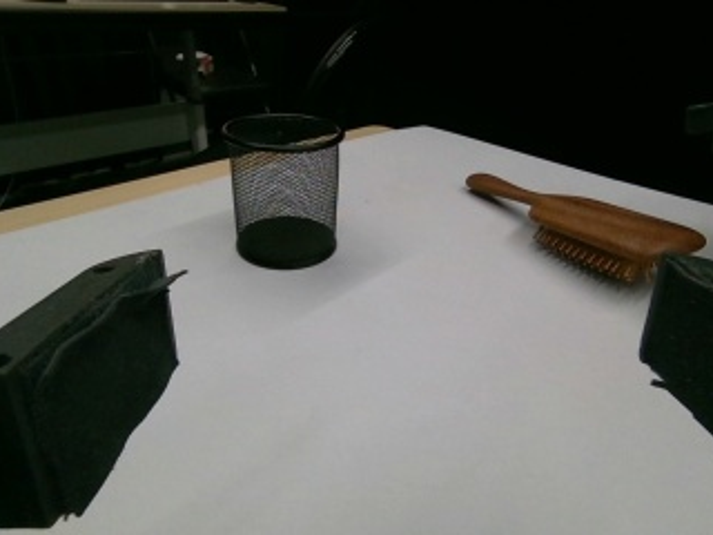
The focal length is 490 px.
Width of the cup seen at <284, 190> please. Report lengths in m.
0.078 metres
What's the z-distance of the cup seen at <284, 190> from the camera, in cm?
34.4 centimetres
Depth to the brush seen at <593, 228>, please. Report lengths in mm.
391 millimetres
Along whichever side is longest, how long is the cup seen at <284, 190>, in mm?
126 millimetres
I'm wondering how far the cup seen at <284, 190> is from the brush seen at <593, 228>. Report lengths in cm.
24.7 centimetres
